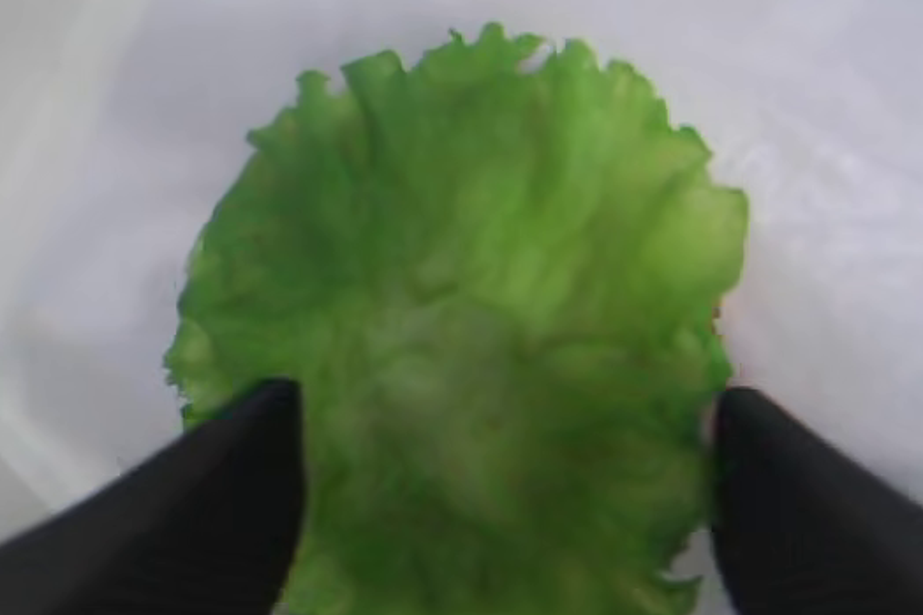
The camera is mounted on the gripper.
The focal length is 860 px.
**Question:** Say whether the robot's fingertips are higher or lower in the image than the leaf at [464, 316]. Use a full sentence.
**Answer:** In the image, the robot's fingertips appear lower than the leaf at [464, 316].

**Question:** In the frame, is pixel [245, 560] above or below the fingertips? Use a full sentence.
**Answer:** Pixel [245, 560] appears below the fingertips in the frame.

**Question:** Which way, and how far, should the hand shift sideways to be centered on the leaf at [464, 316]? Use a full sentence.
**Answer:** Centering the tool tip on the leaf at [464, 316] calls for a sideways translation of 1 cm left.

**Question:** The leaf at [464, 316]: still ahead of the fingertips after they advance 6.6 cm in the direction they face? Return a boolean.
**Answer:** False

